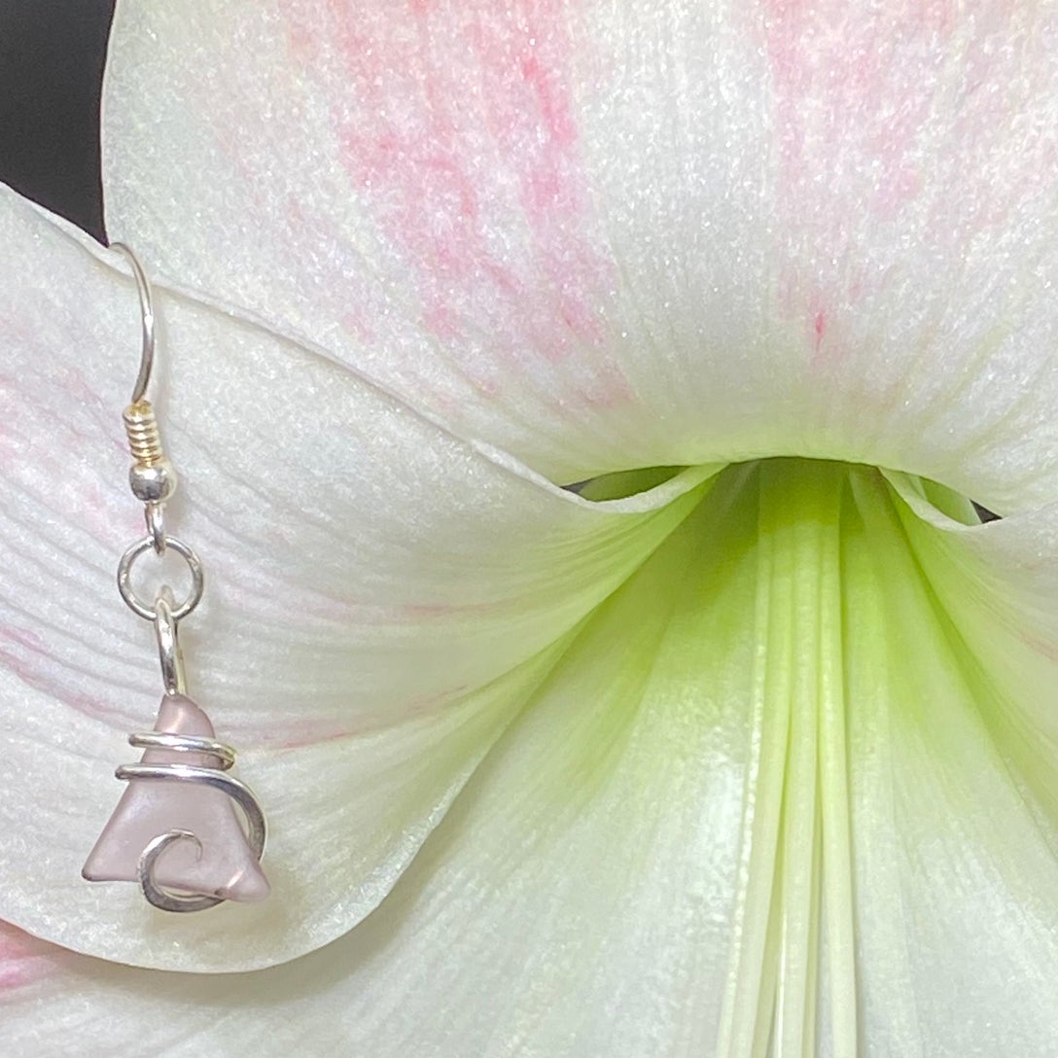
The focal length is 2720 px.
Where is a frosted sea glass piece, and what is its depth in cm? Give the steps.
Location: (179, 813)
Endpoints: (162, 699), (197, 894)
Size in pixels = √((197 − 162)² + (894 − 699)²) = 198 px
Actual size ≈ 1.2 cm
Depth = focal length × actual size / size in pixels = 2720 × 1.2 / 198 = 16.5 cm
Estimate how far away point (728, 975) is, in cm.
19.5
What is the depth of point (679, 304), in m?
0.154
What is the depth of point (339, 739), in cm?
17.2
